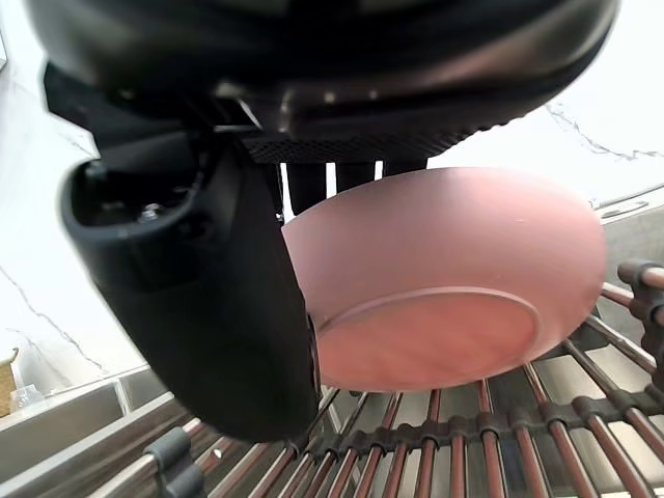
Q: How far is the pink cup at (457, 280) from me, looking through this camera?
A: 9.3 cm
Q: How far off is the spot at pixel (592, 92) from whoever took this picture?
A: 32.0 cm
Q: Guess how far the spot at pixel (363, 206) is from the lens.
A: 9.7 cm
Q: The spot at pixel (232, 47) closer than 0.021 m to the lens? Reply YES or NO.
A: NO
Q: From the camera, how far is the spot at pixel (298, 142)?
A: 6.9 cm
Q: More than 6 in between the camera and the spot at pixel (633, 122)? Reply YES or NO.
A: YES
